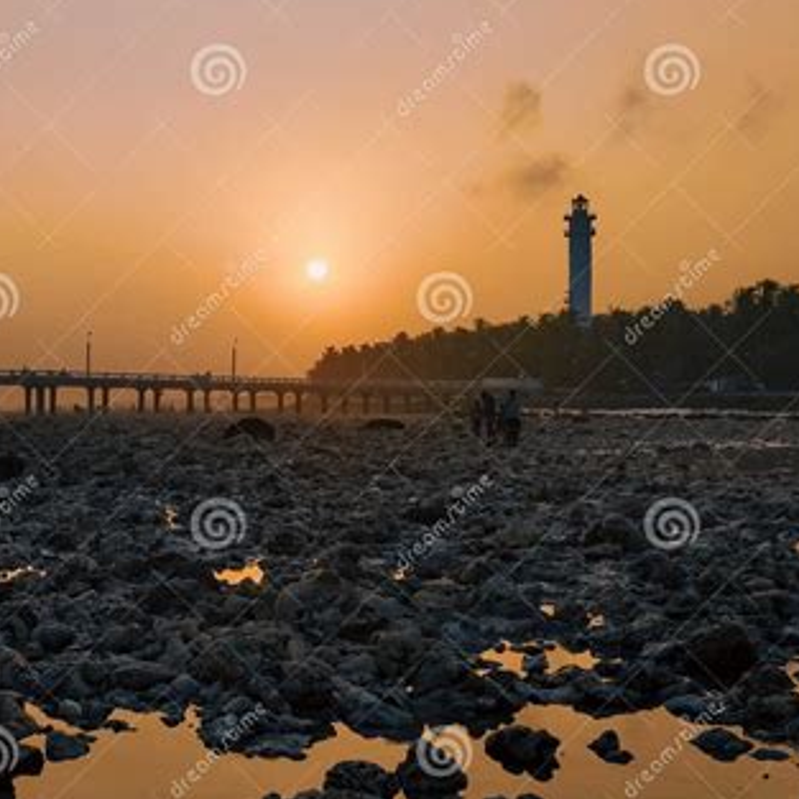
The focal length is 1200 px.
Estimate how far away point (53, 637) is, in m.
9.74
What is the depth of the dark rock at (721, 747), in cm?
755.5
